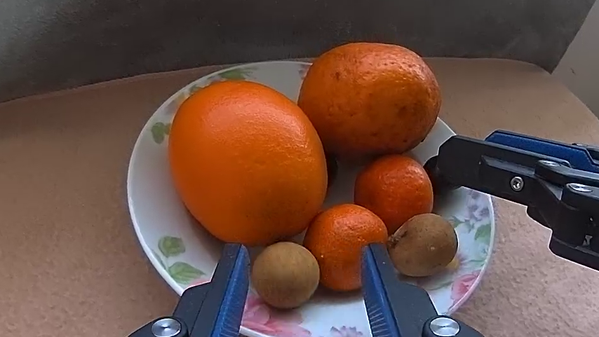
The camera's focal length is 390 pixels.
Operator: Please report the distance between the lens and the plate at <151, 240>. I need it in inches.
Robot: About 6in.
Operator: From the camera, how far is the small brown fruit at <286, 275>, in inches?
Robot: About 5in.
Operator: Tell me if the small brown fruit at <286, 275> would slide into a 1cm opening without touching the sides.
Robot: Nope.
